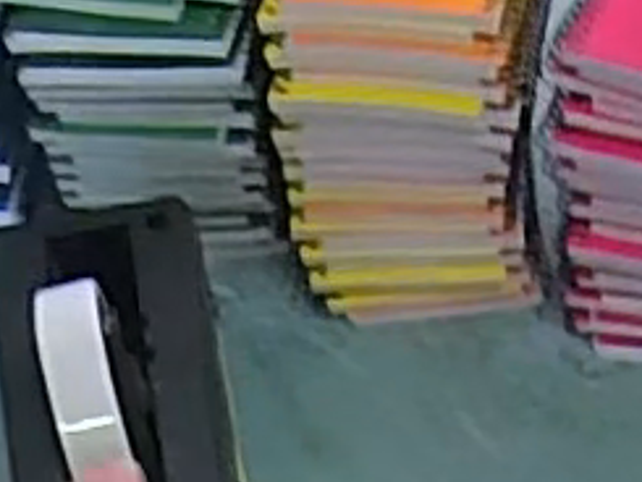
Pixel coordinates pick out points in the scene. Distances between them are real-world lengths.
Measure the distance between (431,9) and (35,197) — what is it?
21.0cm

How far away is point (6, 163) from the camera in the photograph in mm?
635

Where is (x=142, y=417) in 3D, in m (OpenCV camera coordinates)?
(-0.058, 0.058, 0.482)

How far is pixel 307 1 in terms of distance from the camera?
1.810ft

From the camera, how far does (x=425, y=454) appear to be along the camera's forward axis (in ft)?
1.843

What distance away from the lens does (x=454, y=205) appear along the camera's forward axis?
59.0 cm

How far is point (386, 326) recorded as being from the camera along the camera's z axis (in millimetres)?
621

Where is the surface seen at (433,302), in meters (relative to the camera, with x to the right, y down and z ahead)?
(0.048, 0.026, 0.615)

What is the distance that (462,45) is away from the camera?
537 millimetres

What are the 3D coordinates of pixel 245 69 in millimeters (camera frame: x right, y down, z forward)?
(-29, -65, 560)

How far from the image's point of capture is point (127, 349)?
0.494 metres

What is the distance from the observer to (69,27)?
57.2 cm

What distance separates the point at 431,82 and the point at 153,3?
0.112m

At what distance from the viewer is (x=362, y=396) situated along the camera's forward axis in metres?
0.588
